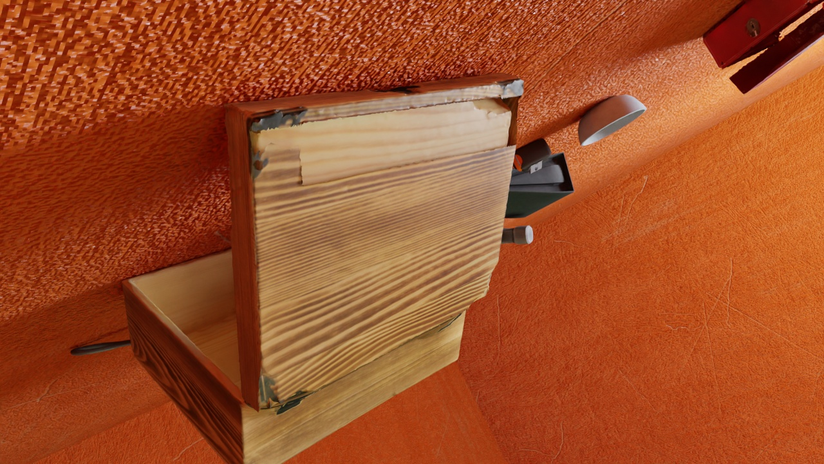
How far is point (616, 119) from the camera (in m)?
0.879
